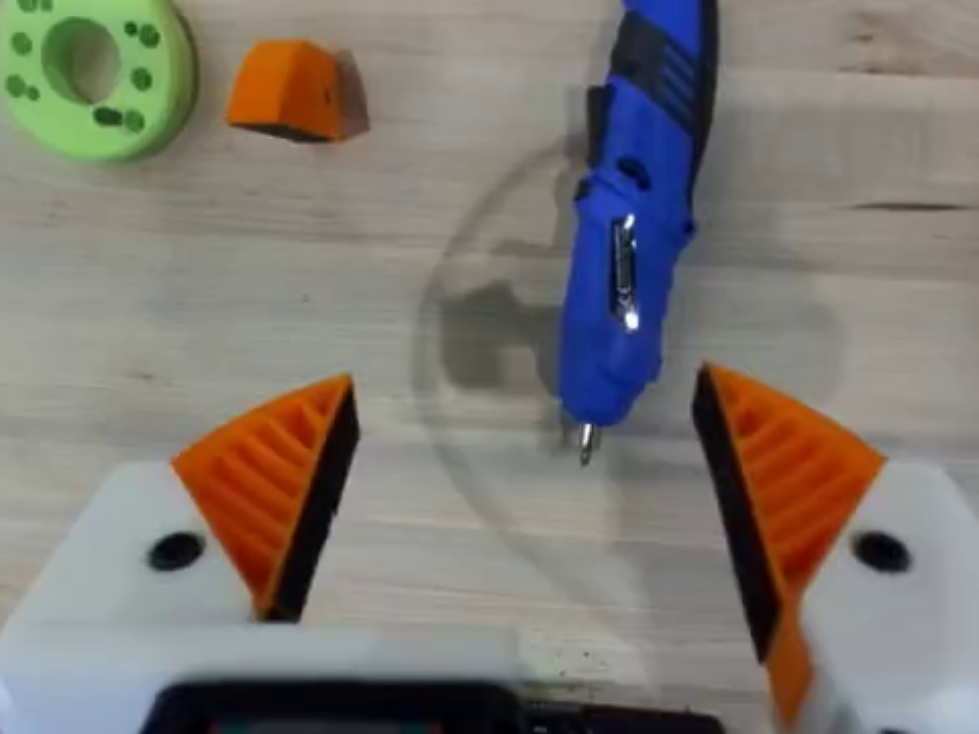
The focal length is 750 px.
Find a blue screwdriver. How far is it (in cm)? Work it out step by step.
Pixel: (653, 100)
Edge pixels: (580, 224), (691, 237)
Span in the image = sqrt((691 - 580)**2 + (237 - 224)**2) = 112 px
Physical span ~ 5.0 cm
Depth = focal length * physical span / span in the image = 750 * 5.0 / 112 = 33.5 cm
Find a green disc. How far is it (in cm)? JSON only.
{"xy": [111, 129], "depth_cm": 34.6}
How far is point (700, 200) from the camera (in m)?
0.356
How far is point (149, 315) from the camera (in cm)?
38.4
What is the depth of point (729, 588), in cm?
39.4
